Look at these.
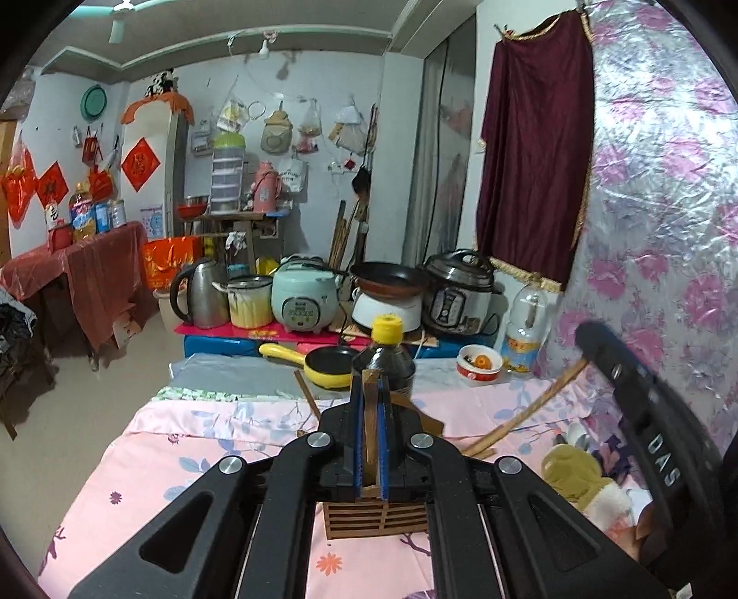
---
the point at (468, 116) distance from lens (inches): 74.5
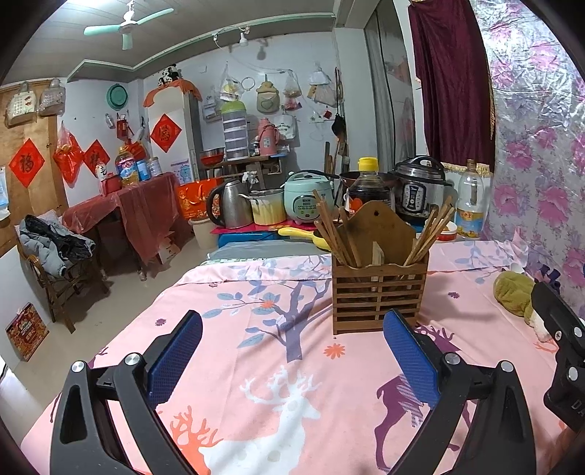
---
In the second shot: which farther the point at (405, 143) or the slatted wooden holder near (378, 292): point at (405, 143)
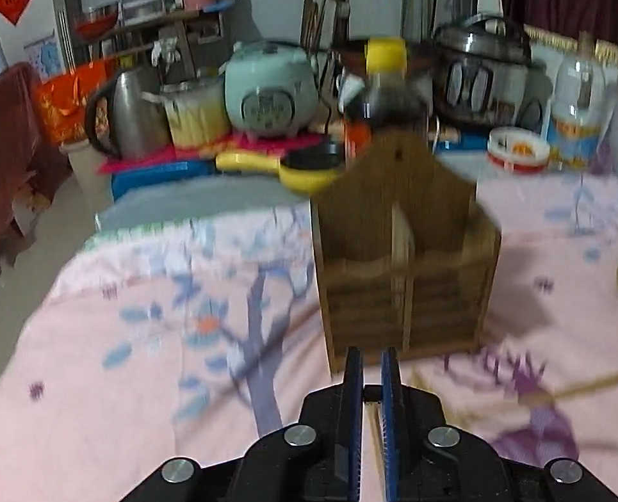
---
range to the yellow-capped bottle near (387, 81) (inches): 11.8
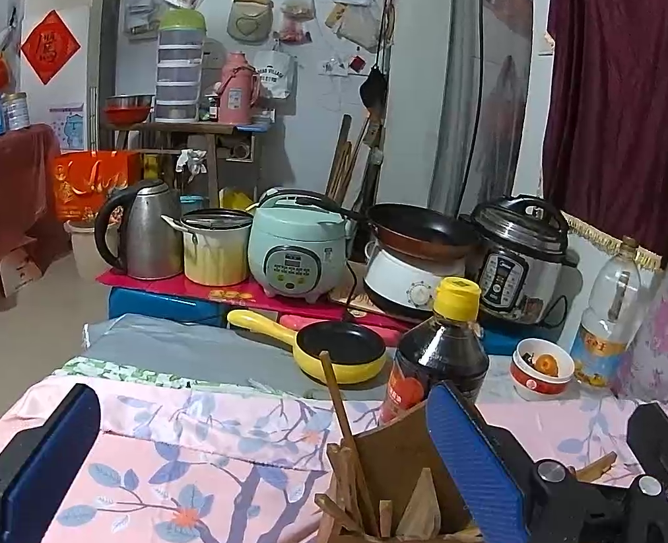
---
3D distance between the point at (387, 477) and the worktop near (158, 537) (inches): 8.6
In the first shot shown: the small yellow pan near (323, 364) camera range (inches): 25.8
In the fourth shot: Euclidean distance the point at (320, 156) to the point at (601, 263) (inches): 69.4
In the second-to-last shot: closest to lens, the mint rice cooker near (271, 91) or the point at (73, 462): point at (73, 462)
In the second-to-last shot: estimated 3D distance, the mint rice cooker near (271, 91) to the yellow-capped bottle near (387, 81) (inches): 21.5
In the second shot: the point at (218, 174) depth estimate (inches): 82.5
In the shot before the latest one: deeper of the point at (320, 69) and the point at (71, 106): point at (71, 106)
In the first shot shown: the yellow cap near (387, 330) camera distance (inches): 11.9
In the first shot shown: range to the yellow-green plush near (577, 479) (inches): 11.7
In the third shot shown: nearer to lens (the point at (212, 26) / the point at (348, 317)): point at (348, 317)
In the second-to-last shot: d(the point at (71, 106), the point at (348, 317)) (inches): 74.1
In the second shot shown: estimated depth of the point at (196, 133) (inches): 82.9
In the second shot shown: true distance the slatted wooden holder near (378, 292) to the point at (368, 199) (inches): 5.6
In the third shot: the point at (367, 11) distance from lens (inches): 73.8
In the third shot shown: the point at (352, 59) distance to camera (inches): 29.9
